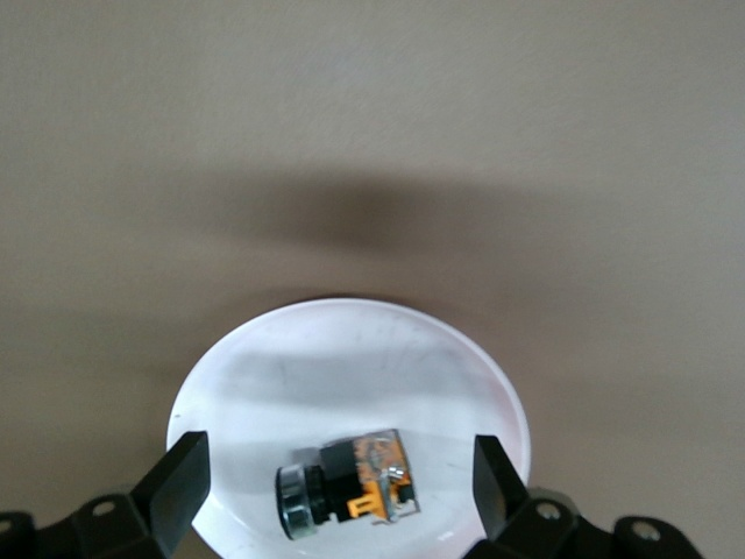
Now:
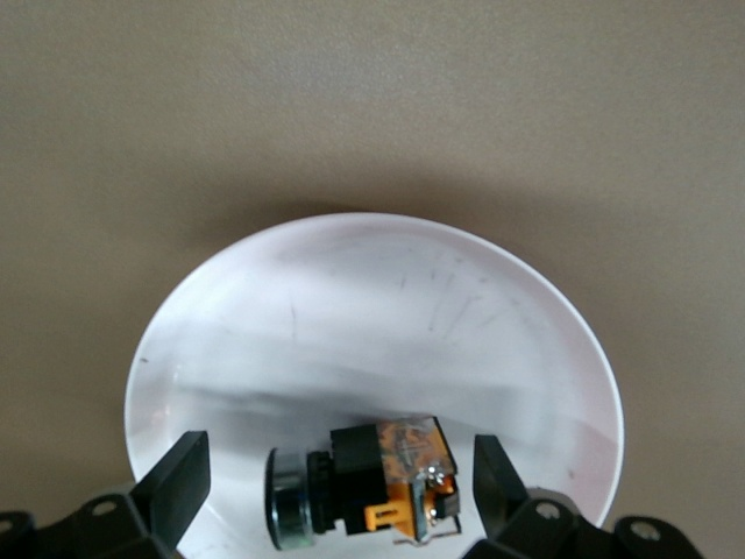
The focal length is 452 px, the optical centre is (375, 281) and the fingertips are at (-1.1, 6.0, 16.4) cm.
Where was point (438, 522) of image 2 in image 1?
[402, 505]
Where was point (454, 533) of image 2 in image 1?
[415, 512]
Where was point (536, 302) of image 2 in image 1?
[454, 341]
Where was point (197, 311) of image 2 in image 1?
[211, 375]
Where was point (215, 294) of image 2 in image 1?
[224, 361]
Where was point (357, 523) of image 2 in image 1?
[344, 513]
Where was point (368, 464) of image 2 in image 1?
[347, 471]
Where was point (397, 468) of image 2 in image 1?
[368, 471]
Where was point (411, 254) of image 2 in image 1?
[362, 317]
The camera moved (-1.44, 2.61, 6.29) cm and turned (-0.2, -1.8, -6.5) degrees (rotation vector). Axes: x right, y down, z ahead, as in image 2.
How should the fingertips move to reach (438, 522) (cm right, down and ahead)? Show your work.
In image 1: (402, 505)
Lens distortion: small
Corrected for the turn = (402, 505) rotated by (0.2, 1.8, 6.5) degrees = (391, 506)
Disparity in x = 391 - 438 = -47 px
Pixels from centre = 391 - 375 = 16 px
Depth = (focal length · move right - pixels from centre · move ahead) / disparity = (452 · (-1.44) - 16 · 6.29) / (-47) = (-650.88 - 100.64) / (-47) = -751.52 / (-47) = 16.0 cm
Right of the camera = (x - centre x) · depth / focal length = (438 - 375) · 16.0 / 452 = 2.2 cm
Down from the camera = (y - centre y) · depth / focal length = (522 - 281) · 16.0 / 452 = 8.5 cm
Offset = (right, down, depth) - fingertips = (2.2, 8.5, 16.0) - (-1.1, 6.0, 16.4) = (3.3, 2.5, -0.4) cm
Is that point where the fingertips would close? no
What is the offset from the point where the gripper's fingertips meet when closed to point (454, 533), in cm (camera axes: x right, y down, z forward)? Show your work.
In image 1: (415, 512)
Lens distortion: small
Corrected for the turn = (415, 512) rotated by (0.2, 1.8, 6.5) degrees = (403, 514)
Disparity in x = 403 - 454 = -51 px
Pixels from centre = 403 - 375 = 28 px
Depth = (focal length · move right - pixels from centre · move ahead) / disparity = (452 · (-1.44) - 28 · 6.29) / (-51) = (-650.88 - 176.12) / (-51) = -827 / (-51) = 16.2 cm
Right of the camera = (x - centre x) · depth / focal length = (454 - 375) · 16.2 / 452 = 2.8 cm
Down from the camera = (y - centre y) · depth / focal length = (533 - 281) · 16.2 / 452 = 9.0 cm
Offset = (right, down, depth) - fingertips = (2.8, 9.0, 16.2) - (-1.1, 6.0, 16.4) = (3.9, 3.0, -0.2) cm
Is that point where the fingertips would close? no
